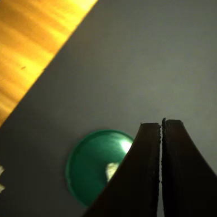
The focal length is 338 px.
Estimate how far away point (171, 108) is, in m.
0.316
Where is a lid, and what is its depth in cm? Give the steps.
Location: (94, 163)
Edges: (71, 193), (114, 130)
Size in the image = √((114 − 71)² + (193 − 130)²) = 76 px
Real size ≈ 6.5 cm
Distance = focal length × real size ÷ size in the image = 338 × 6.5 ÷ 76 = 28.9 cm
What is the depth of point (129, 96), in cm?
31.4
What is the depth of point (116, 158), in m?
0.307
